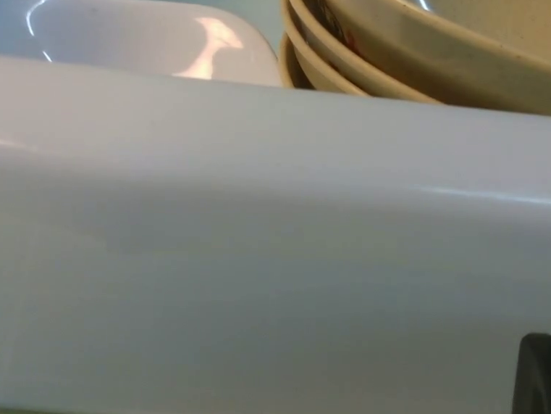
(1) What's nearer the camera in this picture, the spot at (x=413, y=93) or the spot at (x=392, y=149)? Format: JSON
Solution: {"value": "spot at (x=392, y=149)"}
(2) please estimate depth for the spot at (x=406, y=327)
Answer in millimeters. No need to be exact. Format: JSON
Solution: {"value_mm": 160}
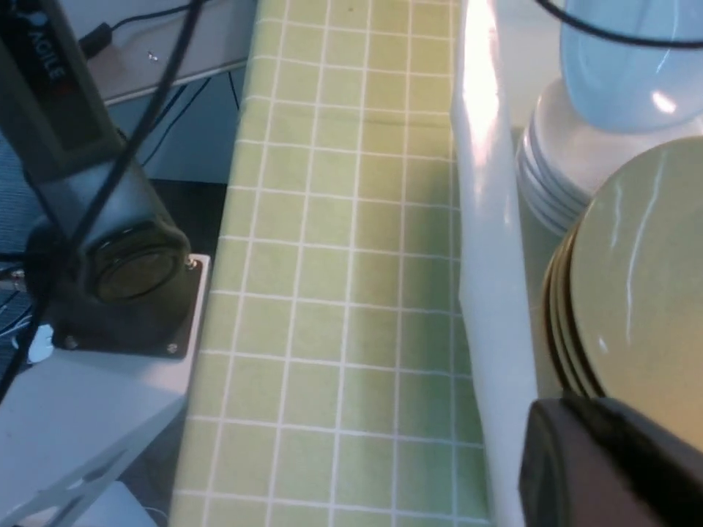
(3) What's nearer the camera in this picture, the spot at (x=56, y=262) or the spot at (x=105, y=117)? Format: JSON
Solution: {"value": "spot at (x=105, y=117)"}
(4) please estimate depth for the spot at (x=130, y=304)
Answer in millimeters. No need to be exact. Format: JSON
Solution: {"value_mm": 413}
